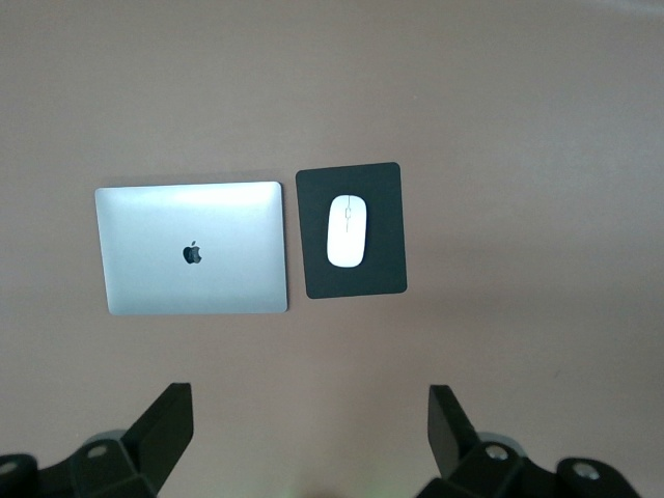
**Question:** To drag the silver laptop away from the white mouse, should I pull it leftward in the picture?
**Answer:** yes

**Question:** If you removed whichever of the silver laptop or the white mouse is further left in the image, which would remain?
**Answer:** the white mouse

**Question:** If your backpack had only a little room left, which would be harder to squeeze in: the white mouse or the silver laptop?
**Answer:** the silver laptop

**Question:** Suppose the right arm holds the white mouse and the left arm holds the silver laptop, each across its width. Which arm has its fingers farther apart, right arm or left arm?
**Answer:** left arm

